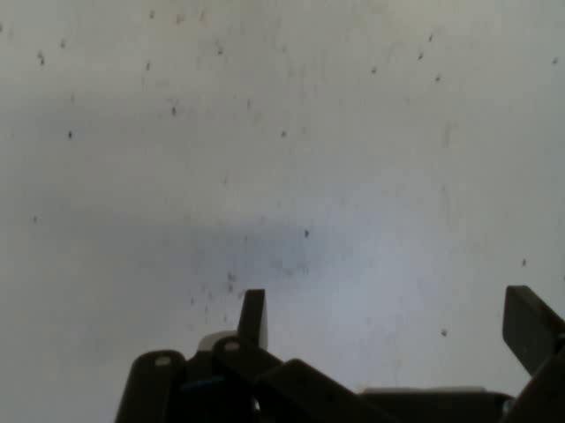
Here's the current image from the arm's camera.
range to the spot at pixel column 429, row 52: 0.38 m
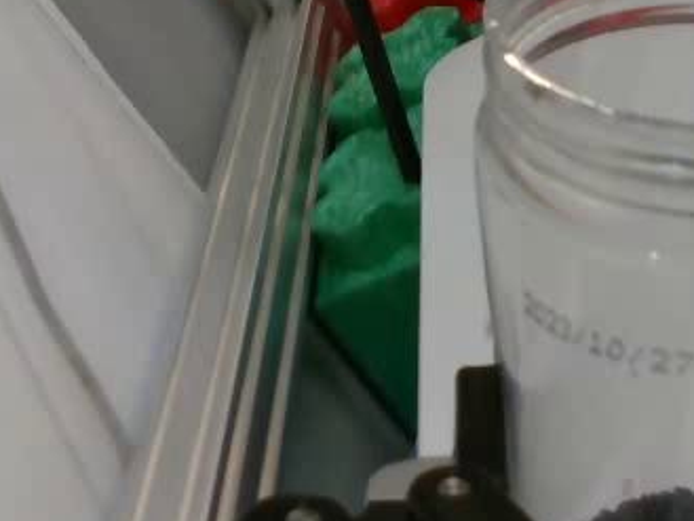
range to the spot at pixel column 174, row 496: 0.66 m
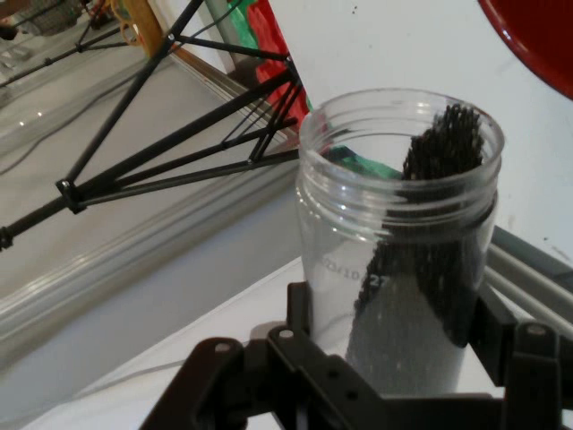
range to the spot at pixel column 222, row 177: 1.15 m
